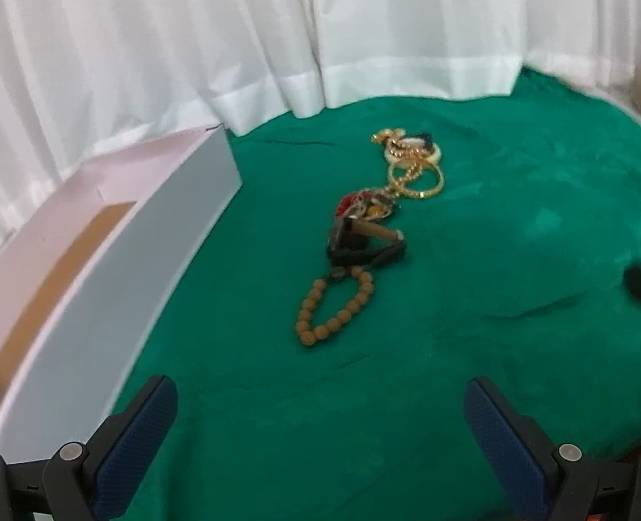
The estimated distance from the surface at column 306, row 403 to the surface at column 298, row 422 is 1.5 centimetres.
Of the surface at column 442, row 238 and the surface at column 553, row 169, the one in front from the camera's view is the surface at column 442, row 238.
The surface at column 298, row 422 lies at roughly 21.4 centimetres from the camera.
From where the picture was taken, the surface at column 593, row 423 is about 15.9 centimetres away.
